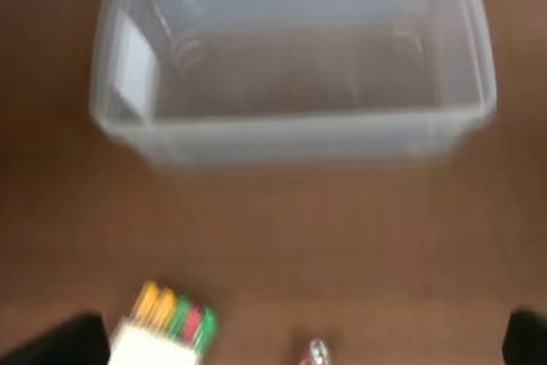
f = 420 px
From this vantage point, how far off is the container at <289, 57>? Maybe 46.1 cm.
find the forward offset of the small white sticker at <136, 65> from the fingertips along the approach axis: 33.1 cm along the approach axis.
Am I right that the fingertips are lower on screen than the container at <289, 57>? Yes.
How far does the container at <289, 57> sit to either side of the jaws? Probably 2.3 cm to the left.
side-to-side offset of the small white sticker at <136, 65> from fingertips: Roughly 16.3 cm to the left for the small white sticker at <136, 65>.
